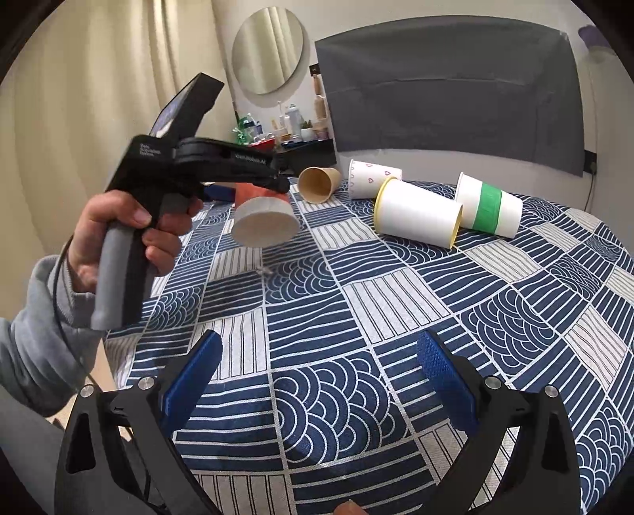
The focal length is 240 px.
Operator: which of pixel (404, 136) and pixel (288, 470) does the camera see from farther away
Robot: pixel (404, 136)
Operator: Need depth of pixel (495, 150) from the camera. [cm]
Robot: 66.8
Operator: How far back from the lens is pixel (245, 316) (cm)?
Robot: 21.8
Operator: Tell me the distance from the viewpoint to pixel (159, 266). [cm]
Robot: 15.9
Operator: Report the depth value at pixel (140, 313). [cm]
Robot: 14.2
